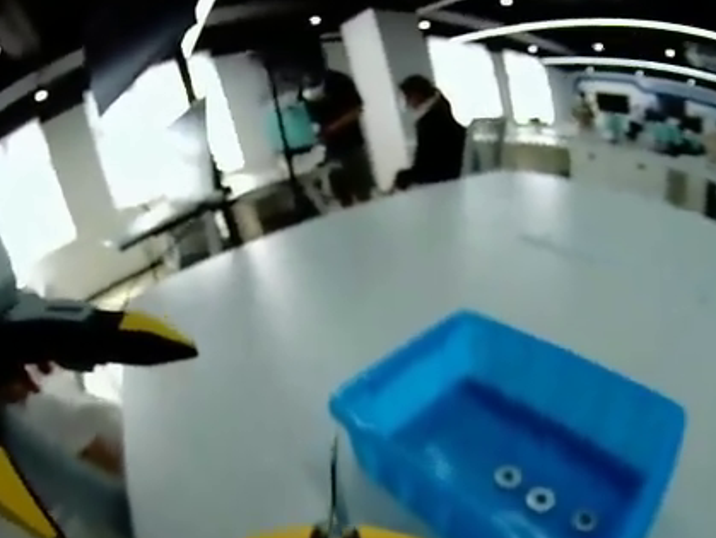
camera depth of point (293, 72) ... 177 cm.
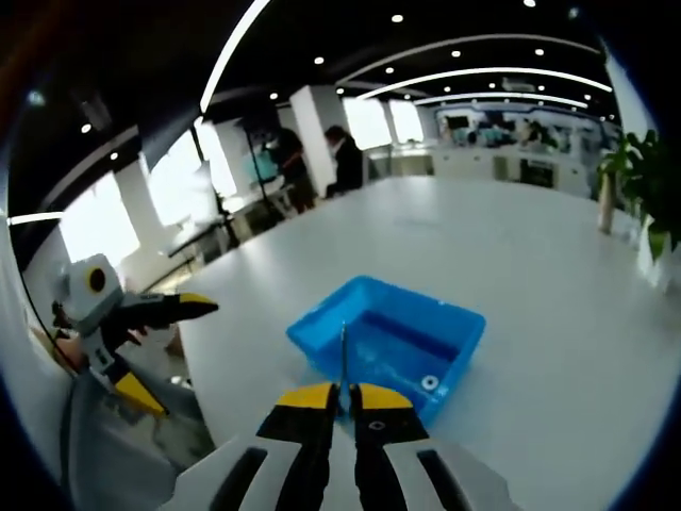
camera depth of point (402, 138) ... 507 cm.
